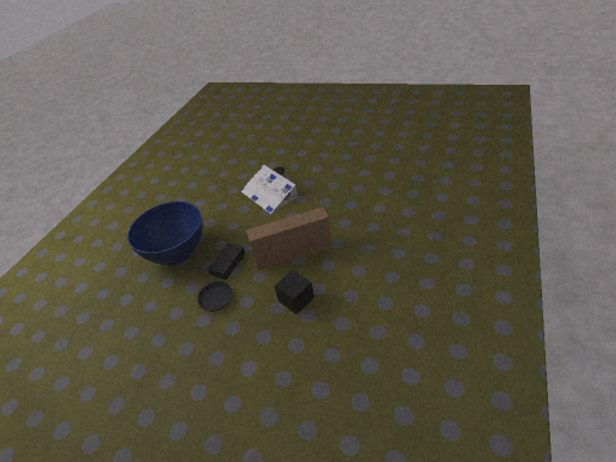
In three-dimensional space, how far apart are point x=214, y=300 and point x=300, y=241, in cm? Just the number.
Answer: 16.7
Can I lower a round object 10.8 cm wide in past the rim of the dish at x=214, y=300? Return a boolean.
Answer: False
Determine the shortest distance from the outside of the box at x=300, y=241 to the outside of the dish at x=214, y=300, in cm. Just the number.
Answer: 5.5
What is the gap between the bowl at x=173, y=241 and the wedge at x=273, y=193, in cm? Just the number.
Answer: 13.3
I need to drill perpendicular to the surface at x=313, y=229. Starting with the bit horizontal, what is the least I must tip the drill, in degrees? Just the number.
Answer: 0
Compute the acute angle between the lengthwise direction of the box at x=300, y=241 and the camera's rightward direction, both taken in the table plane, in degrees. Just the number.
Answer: 18
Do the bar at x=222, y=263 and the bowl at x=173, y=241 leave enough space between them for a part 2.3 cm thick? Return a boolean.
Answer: True
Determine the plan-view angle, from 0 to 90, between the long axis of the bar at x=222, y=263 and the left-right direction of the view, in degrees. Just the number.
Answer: 65
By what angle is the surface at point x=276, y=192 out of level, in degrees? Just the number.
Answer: 25
